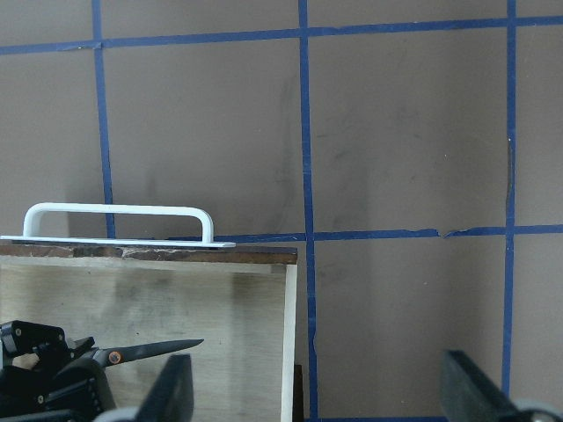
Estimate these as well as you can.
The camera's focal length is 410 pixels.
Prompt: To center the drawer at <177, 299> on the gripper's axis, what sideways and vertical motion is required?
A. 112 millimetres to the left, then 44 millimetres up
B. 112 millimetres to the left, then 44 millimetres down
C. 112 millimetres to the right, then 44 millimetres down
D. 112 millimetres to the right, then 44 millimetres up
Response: B

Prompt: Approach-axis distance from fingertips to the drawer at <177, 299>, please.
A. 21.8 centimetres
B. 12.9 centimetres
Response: A

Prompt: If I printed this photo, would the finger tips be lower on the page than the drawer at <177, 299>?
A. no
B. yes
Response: B

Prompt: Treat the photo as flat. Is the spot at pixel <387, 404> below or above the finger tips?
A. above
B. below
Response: B

